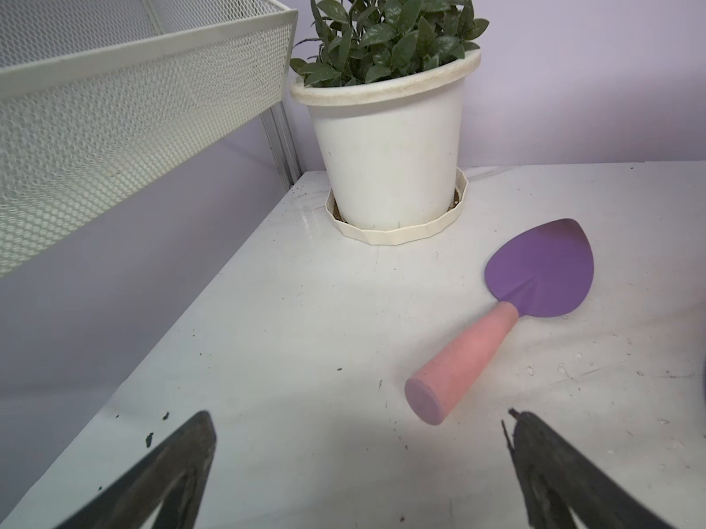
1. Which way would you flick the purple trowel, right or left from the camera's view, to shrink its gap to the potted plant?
left
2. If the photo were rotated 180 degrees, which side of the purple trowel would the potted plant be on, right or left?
right
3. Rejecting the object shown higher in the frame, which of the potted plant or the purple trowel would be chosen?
the purple trowel
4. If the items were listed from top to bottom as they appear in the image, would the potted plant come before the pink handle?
yes
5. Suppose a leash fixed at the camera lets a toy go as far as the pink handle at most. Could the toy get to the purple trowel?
no
